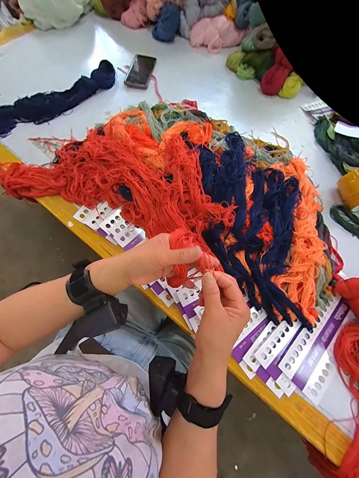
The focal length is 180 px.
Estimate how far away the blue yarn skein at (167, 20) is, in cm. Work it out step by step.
Endpoints: (175, 4), (161, 41)
True span ≈ 14.2 cm
Span in the image = sqrt((175 - 161)^2 + (41 - 4)^2) = 40 px
Depth = focal length * true span / span in the image = 180 * 14.2 / 40 = 63.9 cm
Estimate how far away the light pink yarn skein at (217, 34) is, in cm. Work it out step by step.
Endpoints: (189, 42), (246, 31)
True span ≈ 20.6 cm
Span in the image = sqrt((246 - 189)^2 + (42 - 31)^2) = 58 px
Depth = focal length * true span / span in the image = 180 * 20.6 / 58 = 63.9 cm
